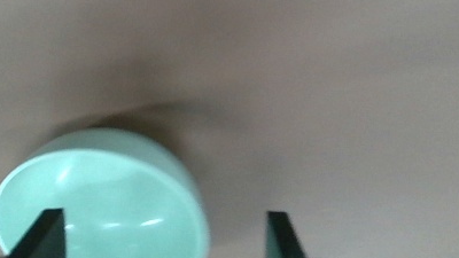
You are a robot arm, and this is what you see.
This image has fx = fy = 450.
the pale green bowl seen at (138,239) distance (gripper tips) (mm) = 152
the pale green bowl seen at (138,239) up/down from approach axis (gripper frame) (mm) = 74 down
